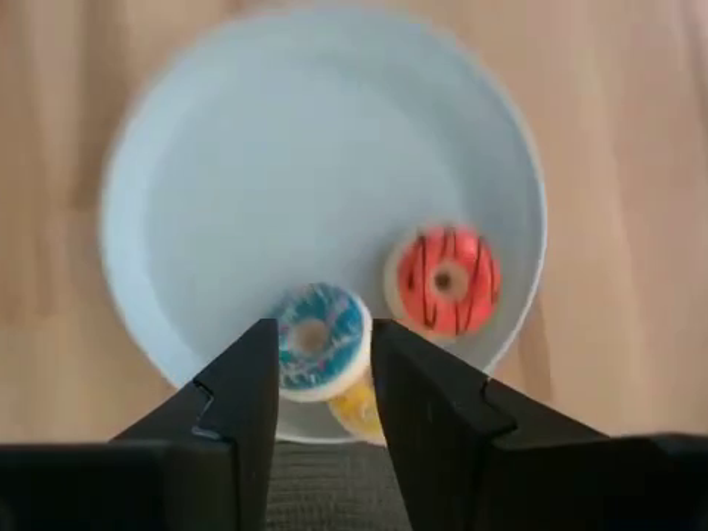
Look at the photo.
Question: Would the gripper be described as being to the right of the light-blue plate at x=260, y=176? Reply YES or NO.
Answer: YES

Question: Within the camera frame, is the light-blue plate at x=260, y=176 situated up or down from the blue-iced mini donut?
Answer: up

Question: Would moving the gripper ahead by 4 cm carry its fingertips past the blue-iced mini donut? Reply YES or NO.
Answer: NO

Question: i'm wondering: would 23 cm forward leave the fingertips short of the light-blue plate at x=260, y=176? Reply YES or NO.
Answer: NO

